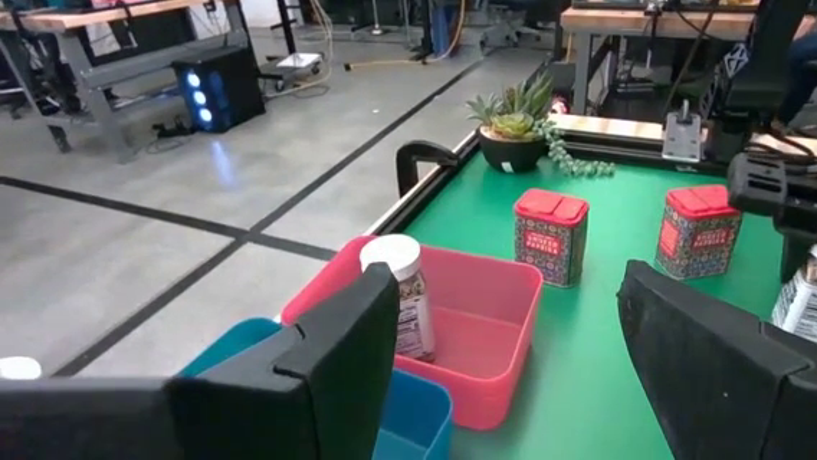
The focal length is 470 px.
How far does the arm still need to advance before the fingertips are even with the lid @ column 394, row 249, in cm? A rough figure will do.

24

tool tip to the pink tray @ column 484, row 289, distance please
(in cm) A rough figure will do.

33

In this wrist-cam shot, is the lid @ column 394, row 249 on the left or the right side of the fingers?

left

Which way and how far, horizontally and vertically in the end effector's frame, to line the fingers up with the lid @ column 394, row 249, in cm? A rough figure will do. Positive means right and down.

[-7, 11]

